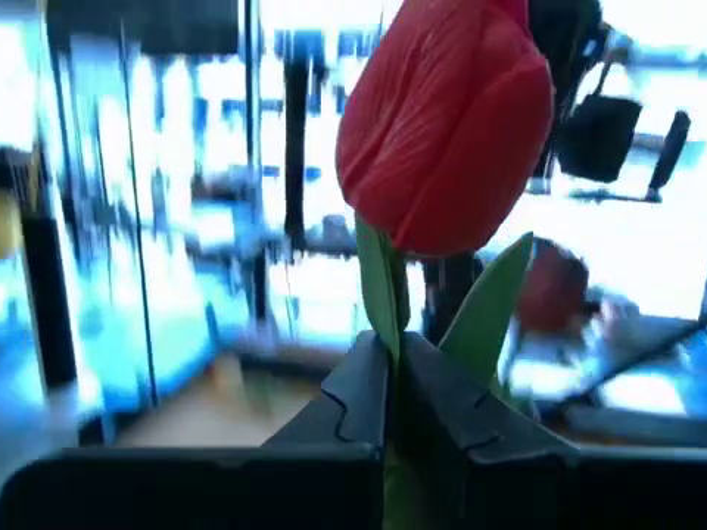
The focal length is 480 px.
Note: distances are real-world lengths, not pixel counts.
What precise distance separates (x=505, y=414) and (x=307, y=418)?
28mm

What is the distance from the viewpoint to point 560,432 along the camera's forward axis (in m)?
0.615

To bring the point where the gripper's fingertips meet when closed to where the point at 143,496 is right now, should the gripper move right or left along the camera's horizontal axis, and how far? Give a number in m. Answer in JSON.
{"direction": "left", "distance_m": 0.025}

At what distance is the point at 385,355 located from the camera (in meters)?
0.091

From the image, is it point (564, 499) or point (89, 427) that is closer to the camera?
point (564, 499)

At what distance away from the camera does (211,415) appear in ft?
2.085

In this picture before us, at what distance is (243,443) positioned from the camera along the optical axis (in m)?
0.579

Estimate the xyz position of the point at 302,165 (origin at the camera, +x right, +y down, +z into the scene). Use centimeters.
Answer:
(-11.8, -22.9, 110.0)

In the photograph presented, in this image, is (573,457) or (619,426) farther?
(619,426)

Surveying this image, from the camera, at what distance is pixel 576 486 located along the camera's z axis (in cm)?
3.6

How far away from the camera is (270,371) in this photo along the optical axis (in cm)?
74.4

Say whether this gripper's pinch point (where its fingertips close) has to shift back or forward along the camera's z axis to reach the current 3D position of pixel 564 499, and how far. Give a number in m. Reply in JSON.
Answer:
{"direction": "back", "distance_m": 0.072}

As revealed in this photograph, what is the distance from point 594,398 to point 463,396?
2.199 ft

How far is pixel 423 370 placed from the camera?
0.084 m

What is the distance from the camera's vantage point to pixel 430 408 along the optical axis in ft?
0.236

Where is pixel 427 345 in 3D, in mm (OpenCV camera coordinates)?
(15, 16, 96)

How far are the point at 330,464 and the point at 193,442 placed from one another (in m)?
0.612

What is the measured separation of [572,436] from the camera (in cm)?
60.6

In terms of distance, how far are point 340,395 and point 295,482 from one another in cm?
3.8

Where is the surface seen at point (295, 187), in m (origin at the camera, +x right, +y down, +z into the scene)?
(-0.136, -0.179, 1.109)

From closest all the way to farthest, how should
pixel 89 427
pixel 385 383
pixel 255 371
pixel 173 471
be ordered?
pixel 173 471, pixel 385 383, pixel 89 427, pixel 255 371

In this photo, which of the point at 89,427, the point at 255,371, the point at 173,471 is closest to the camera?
the point at 173,471

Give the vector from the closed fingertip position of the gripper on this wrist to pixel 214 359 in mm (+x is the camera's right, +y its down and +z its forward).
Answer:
(-235, 134, 659)

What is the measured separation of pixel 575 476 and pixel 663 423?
2.456 ft

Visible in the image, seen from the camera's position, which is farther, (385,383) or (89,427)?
(89,427)

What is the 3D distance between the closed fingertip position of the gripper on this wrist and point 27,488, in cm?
8.2
